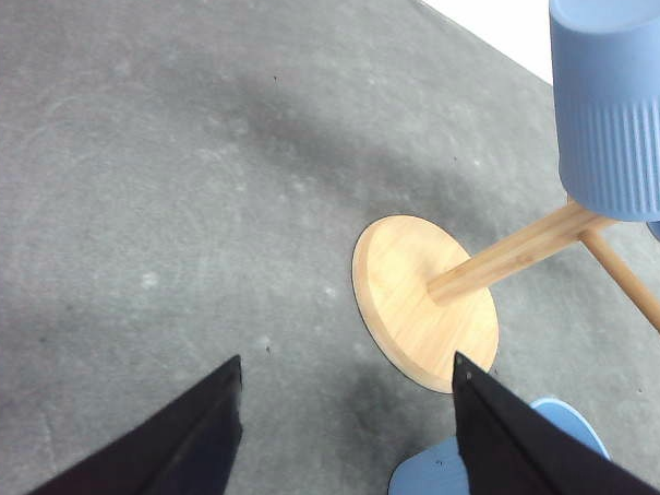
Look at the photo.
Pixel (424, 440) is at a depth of 13.5 in.
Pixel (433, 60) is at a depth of 24.9 in.
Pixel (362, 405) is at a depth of 12.8 in.
